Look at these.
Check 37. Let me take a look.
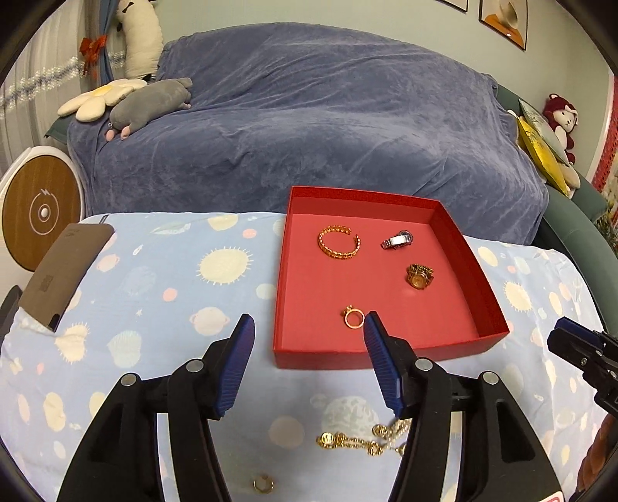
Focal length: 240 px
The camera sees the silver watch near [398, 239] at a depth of 30.9 cm.
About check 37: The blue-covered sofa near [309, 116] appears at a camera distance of 75.4 cm.
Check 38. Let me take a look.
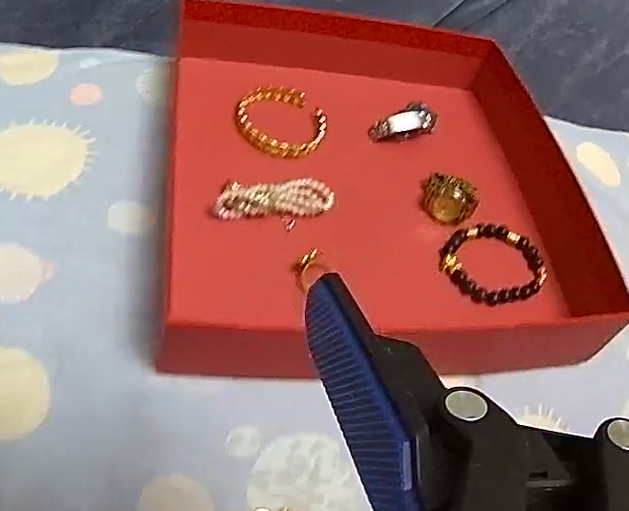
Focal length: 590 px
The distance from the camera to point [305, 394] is 26.4 cm.
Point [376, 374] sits 9.4 cm from the camera.
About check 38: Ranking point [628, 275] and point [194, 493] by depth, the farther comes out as point [628, 275].
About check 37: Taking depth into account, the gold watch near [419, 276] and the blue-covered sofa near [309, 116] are 73.6 cm apart.
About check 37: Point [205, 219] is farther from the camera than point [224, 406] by 26.7 cm.
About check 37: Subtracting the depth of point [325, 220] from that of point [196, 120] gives 35.5 cm.
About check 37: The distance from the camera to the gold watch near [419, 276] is 27.0 cm.
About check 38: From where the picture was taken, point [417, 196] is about 36.2 cm away.
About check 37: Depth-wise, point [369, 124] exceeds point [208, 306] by 51.6 cm.
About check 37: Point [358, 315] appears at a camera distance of 24.7 cm.
